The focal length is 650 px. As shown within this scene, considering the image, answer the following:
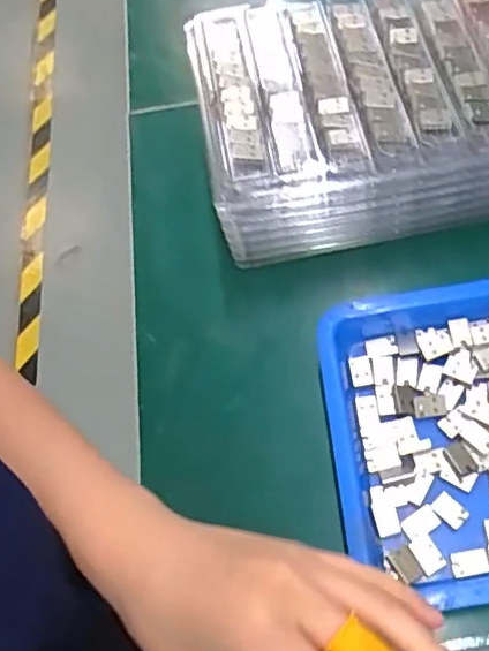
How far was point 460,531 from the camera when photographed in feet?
1.030

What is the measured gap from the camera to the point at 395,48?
43.1 centimetres

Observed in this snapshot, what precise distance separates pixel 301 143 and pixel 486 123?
10.9 cm

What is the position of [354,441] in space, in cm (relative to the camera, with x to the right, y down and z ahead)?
(6.2, 6.5, 35.1)

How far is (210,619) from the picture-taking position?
0.253 m

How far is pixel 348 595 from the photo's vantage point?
260 millimetres

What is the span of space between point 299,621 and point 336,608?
1.7cm

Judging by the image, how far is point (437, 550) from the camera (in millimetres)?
312

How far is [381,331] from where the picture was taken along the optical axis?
1.258 ft

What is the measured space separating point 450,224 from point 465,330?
82 millimetres

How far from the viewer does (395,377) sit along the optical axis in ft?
1.194

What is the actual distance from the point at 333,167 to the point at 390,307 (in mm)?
89

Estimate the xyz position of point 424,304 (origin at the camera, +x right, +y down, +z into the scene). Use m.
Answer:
(0.106, -0.012, 0.368)

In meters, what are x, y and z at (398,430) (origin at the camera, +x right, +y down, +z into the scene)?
(0.086, 0.058, 0.347)

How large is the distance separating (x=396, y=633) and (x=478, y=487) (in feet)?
0.337

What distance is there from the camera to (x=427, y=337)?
1.222 feet

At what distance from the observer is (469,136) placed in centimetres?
37.4

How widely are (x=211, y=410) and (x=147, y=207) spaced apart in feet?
0.583
